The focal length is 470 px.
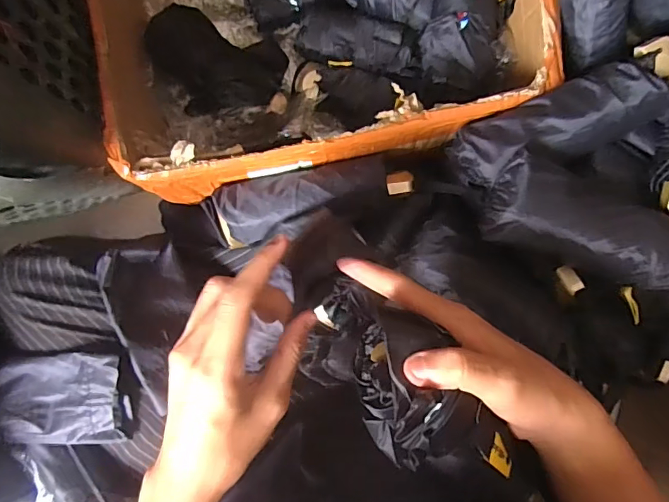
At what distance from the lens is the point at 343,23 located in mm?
502

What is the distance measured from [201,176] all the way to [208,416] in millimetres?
217

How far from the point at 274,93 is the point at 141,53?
0.453ft

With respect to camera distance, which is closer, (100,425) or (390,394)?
(390,394)

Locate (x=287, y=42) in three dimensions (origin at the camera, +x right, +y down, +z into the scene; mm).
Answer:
(-56, -247, 559)

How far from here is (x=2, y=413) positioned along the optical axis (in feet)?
1.46

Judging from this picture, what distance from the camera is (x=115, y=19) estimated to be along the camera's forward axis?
40.9cm

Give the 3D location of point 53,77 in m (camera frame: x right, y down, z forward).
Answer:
(-0.205, -0.126, 0.346)

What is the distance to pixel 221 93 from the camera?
51.6 centimetres

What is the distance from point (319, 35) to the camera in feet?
1.67

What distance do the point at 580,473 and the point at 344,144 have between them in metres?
0.28

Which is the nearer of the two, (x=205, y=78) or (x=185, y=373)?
(x=185, y=373)

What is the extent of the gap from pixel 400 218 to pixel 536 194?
136 millimetres

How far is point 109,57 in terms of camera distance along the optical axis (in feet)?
1.28

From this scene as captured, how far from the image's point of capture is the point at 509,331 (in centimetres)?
36.5

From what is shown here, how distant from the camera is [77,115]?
0.37 meters

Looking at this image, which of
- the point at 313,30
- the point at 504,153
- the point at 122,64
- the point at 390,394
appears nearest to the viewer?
the point at 390,394

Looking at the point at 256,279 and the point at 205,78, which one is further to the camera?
the point at 205,78

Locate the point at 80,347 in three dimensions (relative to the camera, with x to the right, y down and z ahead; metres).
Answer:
(-0.234, 0.089, 0.433)

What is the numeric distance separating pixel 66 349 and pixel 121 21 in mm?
303

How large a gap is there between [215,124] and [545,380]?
1.278 ft

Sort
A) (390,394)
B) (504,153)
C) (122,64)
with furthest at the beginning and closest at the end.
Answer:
(122,64), (504,153), (390,394)

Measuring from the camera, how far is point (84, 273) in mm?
449
